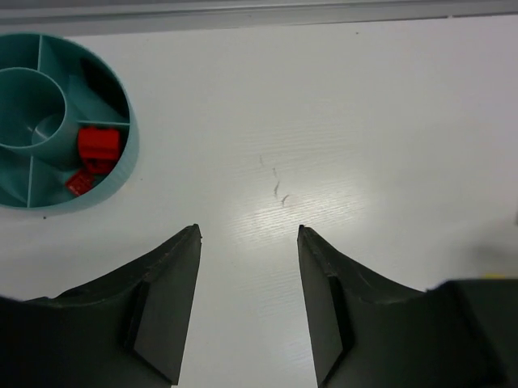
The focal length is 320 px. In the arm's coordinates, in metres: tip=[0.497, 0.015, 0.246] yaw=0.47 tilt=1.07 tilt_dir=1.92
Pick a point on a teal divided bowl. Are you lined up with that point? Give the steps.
Teal divided bowl: pixel (58, 89)
Where the gripper would land, going straight down: (211, 245)
Offset right in the image ≈ -0.129 m
Offset up in the image ≈ 0.116 m
Image right, in the arm's axes = (cos(yaw), sin(yaw)) = (cos(0.47), sin(0.47)) = (0.892, 0.453)
Image up, in the arm's axes = (-sin(yaw), cos(yaw)) = (-0.453, 0.892)
Move = offset right × image right + offset up × image up = -0.129 × (0.892, 0.453) + 0.116 × (-0.453, 0.892) = (-0.168, 0.045) m
Target = tip + move = (0.497, 0.015) + (-0.168, 0.045) = (0.329, 0.060) m
Length of the move = √((-0.168)² + 0.045²) = 0.174 m
Lined up (within 0.02 m)? 0.174 ≥ 0.02, so no
